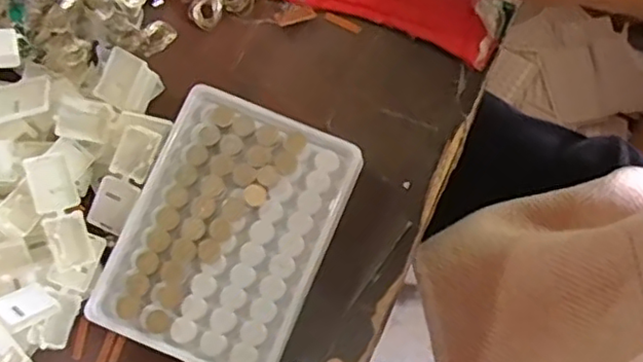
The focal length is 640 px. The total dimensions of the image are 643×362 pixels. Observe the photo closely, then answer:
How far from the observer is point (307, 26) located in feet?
1.200

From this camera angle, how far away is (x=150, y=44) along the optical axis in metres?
0.331

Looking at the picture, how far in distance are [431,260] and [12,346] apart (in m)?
0.249

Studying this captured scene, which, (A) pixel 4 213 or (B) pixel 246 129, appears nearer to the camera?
(A) pixel 4 213

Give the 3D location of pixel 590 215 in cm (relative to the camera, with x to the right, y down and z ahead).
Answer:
(18.4, 2.4, 44.1)

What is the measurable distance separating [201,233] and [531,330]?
0.206 m

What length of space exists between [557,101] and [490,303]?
0.716 metres

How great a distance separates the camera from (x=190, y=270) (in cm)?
31.5

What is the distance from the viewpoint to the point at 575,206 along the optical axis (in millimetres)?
441

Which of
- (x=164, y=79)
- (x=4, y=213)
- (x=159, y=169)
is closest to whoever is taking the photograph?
(x=4, y=213)

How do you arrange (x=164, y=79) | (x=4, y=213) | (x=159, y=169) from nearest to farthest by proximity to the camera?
(x=4, y=213) → (x=159, y=169) → (x=164, y=79)

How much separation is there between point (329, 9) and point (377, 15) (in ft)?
0.090

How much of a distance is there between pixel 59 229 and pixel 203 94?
9.9 cm

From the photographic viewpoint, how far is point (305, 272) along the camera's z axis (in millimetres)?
317

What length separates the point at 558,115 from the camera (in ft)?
3.372

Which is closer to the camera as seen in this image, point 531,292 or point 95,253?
point 95,253

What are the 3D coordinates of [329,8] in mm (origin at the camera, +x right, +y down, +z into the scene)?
(4, -97, 364)

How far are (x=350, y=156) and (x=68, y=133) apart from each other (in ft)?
0.460

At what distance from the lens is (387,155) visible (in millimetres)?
347

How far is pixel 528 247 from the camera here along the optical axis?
39.9 centimetres

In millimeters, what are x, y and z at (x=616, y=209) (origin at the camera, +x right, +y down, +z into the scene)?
(202, 19, 439)

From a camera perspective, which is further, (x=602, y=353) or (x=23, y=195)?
(x=602, y=353)

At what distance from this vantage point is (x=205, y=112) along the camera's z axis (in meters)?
0.333
